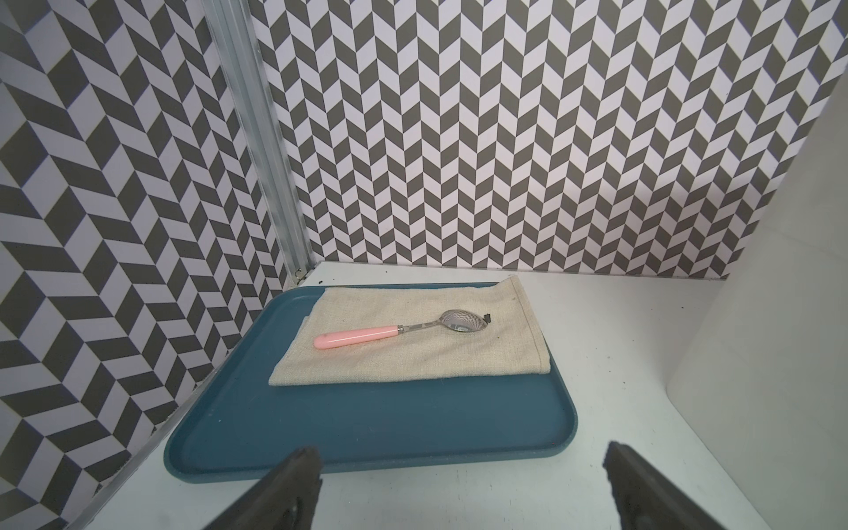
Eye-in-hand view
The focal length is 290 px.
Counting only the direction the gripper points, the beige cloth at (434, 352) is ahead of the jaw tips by 17.2 cm.
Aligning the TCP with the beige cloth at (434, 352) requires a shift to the left.
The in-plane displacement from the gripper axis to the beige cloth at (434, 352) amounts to 1.3 cm to the left and 10.4 cm down.
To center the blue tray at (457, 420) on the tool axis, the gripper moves 0.8 cm to the right and 12.3 cm down.
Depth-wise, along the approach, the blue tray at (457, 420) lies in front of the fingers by 11.1 cm.
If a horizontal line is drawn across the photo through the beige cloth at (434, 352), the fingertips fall below it.
